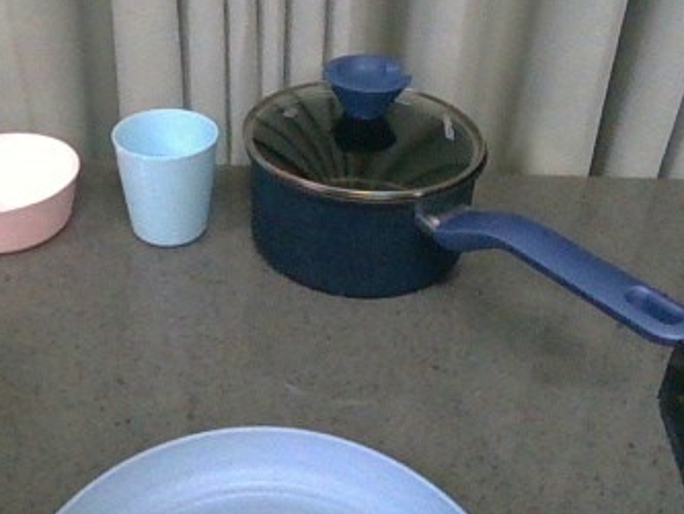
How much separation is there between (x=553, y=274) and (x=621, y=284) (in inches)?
1.41

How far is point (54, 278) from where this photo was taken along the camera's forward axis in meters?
0.558

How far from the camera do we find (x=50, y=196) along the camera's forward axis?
0.575 m

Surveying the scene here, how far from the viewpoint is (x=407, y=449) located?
46.4cm

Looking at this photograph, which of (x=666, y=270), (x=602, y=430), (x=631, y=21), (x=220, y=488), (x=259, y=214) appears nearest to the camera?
(x=220, y=488)

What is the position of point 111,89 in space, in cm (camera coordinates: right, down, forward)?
(-20.1, -14.6, 69.0)

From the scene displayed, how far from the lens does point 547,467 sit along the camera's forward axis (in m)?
0.462

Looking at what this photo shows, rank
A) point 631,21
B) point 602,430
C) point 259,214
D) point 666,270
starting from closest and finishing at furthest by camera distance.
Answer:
point 602,430
point 259,214
point 666,270
point 631,21

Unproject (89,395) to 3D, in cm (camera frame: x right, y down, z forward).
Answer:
(-14.8, 8.1, 47.3)

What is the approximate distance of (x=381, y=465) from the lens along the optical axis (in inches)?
16.49

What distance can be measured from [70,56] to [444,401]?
1.350ft

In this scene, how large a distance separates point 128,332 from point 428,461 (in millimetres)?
202

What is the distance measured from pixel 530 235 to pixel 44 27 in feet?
1.350

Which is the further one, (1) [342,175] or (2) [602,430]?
(1) [342,175]

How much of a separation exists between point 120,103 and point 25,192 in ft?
0.371

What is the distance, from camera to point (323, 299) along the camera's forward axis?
566 mm

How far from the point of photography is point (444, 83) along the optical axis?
68.5 cm

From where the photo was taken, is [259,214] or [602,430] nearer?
[602,430]

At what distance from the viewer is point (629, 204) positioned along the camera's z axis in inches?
27.60

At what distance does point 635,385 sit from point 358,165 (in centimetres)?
21.8

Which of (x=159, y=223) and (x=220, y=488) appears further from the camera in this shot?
(x=159, y=223)

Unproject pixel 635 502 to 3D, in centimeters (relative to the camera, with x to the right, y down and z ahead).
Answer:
(14.8, 12.4, 44.9)

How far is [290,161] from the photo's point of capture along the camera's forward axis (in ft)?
1.832
